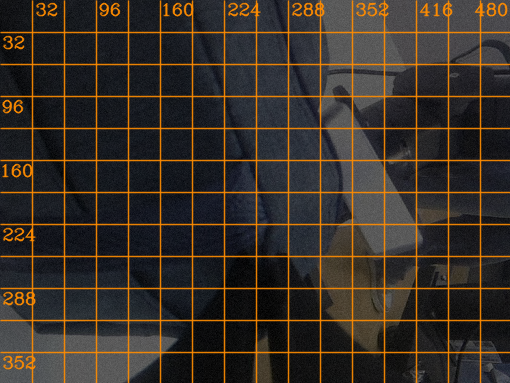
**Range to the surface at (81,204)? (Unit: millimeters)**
113 millimeters

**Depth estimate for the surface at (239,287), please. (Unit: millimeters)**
94 millimeters

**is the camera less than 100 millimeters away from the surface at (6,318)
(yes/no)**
no

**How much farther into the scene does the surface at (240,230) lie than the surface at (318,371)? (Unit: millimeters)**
37 millimeters

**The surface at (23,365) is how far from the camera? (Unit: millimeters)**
212 millimeters

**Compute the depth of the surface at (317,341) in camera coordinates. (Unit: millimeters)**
73 millimeters

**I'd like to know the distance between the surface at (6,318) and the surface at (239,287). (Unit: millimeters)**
184 millimeters

